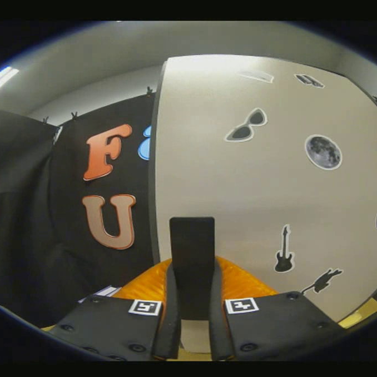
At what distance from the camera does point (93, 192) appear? Somewhere near 77.9 cm.
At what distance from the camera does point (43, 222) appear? Somewhere near 76.7 cm.
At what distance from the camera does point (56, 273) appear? Somewhere near 69.1 cm.
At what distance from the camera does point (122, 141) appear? Somewhere near 78.2 cm.
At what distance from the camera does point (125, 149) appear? Somewhere near 76.7 cm.
